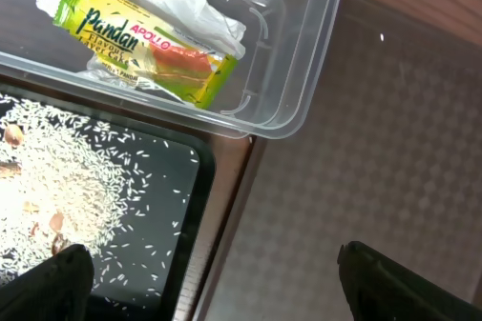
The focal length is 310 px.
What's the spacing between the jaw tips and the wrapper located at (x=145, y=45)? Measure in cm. Roughly 19.9 centimeters.
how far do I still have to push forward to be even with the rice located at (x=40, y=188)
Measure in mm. Close to 159 millimeters.
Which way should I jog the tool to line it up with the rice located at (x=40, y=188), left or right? The answer is left.
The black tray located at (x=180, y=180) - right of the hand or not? no
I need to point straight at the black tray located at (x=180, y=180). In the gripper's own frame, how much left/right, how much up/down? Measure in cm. Move the gripper 3.0 centimeters left and 8.0 centimeters down.
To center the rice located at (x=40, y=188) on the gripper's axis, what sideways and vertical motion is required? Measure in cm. In the tool frame, pointing the fingers straight at the rice located at (x=40, y=188) calls for a shift of 15.3 centimeters left and 7.8 centimeters down.
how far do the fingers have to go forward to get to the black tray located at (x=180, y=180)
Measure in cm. Roughly 17.6 centimeters.
